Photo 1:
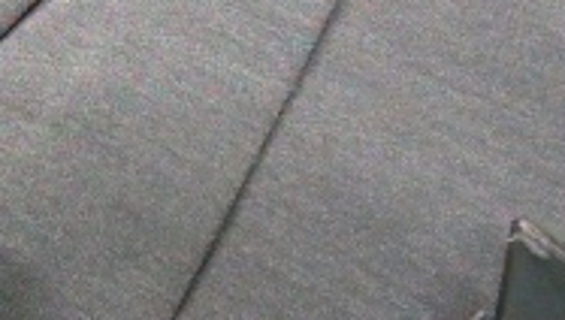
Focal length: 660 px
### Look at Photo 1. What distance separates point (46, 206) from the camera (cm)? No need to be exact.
11 centimetres.

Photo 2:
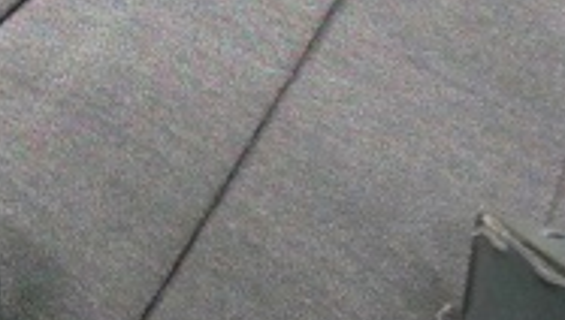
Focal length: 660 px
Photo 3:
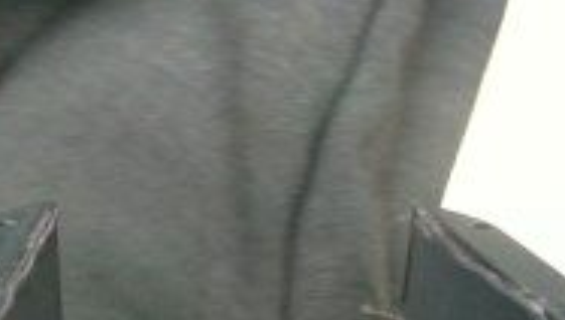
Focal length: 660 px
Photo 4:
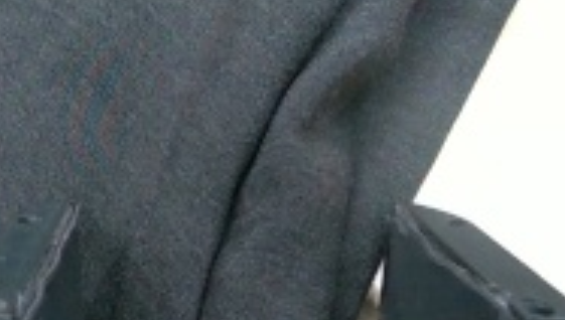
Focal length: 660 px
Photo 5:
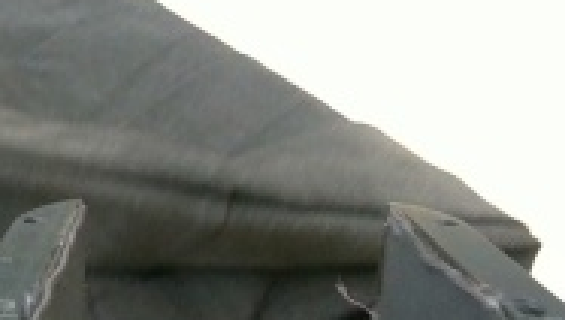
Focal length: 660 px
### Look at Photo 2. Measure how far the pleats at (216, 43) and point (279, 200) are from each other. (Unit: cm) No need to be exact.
4 centimetres.

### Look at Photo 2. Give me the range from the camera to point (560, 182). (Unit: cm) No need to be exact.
13 centimetres.

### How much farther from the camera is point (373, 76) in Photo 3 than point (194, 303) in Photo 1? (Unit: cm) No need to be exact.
6 centimetres.

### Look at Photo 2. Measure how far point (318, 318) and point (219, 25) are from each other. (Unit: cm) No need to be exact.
6 centimetres.

